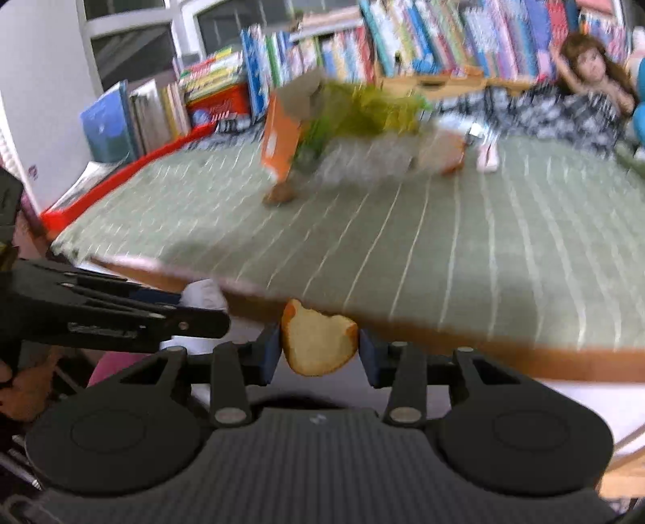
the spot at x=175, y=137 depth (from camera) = 79.1 cm
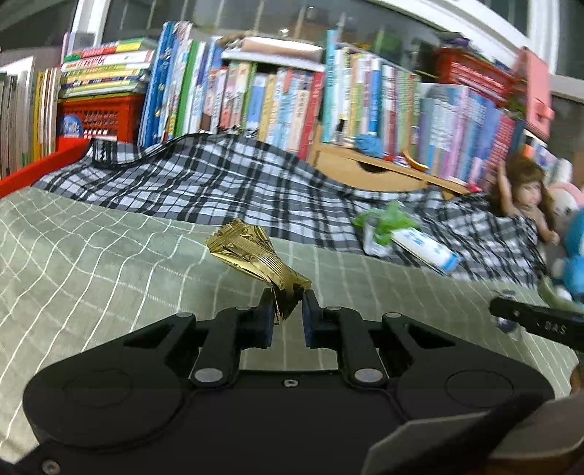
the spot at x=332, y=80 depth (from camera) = 49.6 cm
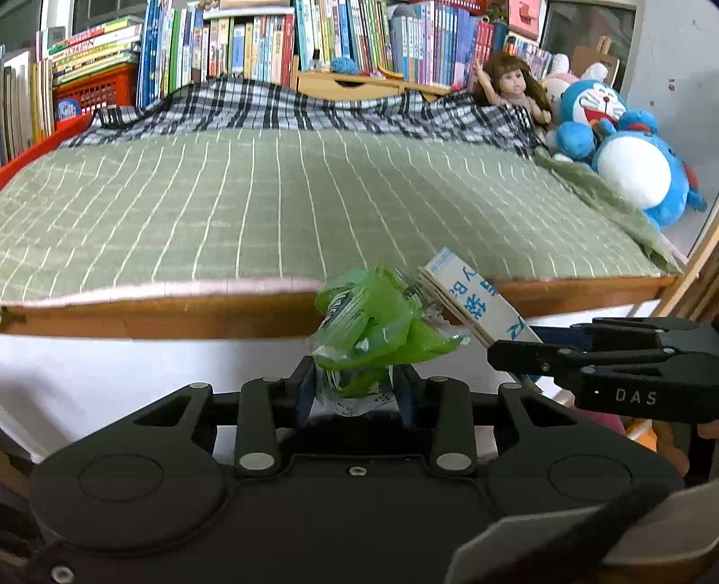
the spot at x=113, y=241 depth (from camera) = 22.8 cm
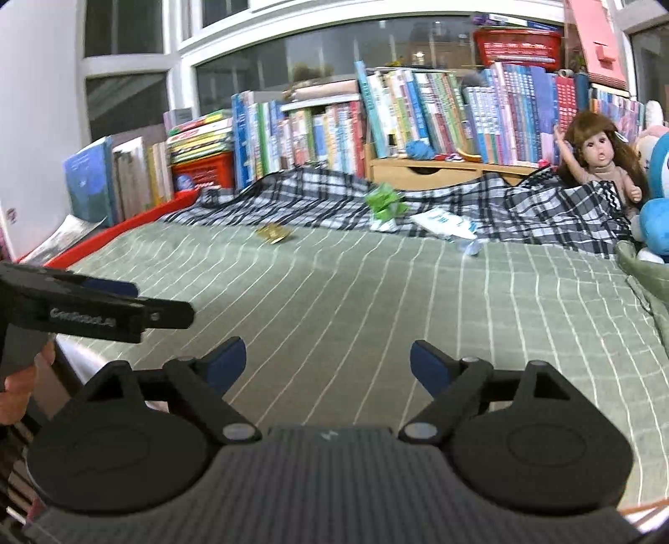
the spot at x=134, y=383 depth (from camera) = 6.7 cm
